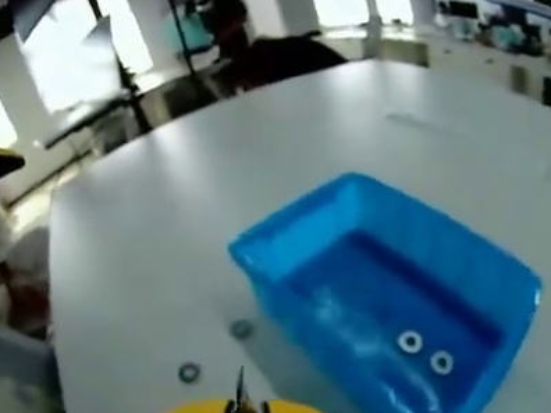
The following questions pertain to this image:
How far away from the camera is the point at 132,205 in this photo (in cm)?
37.9

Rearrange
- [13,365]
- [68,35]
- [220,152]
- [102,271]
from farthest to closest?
[68,35], [220,152], [102,271], [13,365]

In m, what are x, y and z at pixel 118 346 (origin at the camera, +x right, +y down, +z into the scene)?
(-0.123, 0.108, 0.189)

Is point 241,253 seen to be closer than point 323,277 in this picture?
Yes

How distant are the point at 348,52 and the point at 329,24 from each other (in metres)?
1.844

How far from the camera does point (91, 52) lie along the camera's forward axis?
26.81 inches

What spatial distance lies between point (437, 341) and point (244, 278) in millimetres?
156

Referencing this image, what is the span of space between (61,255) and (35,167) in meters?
4.016

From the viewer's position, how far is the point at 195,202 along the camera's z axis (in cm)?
34.8

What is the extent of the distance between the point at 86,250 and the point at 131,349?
18.3cm

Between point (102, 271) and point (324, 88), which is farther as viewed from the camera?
point (324, 88)

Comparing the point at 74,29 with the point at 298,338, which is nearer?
the point at 298,338

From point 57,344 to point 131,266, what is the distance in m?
0.111

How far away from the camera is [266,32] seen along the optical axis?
11.066 feet

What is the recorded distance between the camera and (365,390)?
12.1 centimetres

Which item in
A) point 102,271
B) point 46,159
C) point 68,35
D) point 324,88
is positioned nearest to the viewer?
point 102,271

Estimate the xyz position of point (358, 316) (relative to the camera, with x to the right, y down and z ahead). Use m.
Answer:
(0.057, 0.072, 0.183)

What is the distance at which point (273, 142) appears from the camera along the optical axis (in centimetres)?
45.5

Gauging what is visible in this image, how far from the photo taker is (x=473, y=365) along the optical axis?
13.5 cm

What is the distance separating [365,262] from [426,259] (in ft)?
0.163

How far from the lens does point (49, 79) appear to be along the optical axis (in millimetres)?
2725

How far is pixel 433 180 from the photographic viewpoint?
0.309 meters

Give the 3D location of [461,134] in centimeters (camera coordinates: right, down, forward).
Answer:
(30.6, -13.0, 40.8)
